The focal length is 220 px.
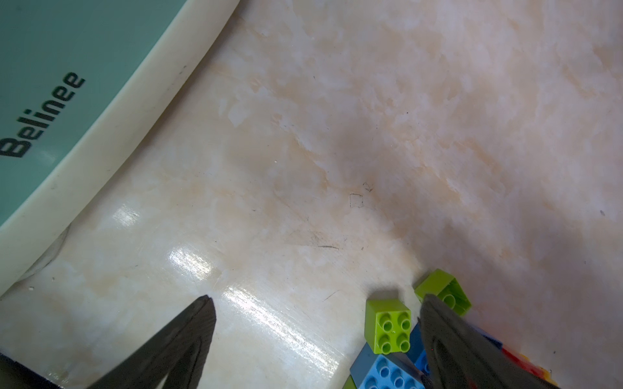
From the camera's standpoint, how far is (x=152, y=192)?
0.158 meters

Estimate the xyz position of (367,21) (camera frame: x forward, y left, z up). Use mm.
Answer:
(191, -47, 136)

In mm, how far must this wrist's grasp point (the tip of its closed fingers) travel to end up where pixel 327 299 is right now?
99

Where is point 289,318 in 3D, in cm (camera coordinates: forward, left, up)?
(17.9, 2.0, -10.1)

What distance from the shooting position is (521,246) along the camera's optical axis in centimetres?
22.8

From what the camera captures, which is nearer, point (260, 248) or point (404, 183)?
point (260, 248)

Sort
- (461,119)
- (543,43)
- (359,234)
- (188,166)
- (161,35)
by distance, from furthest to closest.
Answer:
(543,43), (461,119), (359,234), (188,166), (161,35)

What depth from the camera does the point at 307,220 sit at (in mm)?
181

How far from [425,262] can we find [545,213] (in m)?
0.154

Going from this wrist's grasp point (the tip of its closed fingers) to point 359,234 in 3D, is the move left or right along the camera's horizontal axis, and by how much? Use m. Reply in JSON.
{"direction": "right", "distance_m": 0.040}

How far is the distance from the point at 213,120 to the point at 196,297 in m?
0.126

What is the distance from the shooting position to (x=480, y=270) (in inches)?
8.54

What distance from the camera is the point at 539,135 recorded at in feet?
0.759

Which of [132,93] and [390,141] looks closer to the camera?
[132,93]

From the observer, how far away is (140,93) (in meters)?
0.125

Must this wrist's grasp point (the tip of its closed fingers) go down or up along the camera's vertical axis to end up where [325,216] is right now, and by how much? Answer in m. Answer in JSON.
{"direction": "up", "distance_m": 0.027}

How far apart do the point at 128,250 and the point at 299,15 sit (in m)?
0.213

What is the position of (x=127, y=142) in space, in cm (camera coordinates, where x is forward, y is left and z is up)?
(13.3, 11.5, 2.5)

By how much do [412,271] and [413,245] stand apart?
0.074 ft

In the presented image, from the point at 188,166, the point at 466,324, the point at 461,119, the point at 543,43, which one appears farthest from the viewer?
the point at 543,43

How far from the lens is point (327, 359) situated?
0.608 ft

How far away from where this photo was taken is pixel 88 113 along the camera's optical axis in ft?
0.360

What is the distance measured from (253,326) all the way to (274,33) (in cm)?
22.0

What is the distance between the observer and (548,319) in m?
0.236

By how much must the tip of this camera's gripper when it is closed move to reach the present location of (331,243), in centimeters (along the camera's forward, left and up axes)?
(9.0, -1.5, 0.5)

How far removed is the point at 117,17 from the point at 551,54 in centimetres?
37.6
